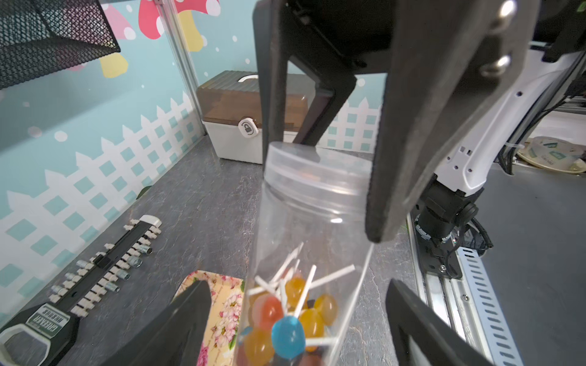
Pointing the TCP at the candies at (x=287, y=336) means moving it in the image down.
The left/right gap between the gripper fingers and the candies at (x=287, y=336) measures 4 mm left.
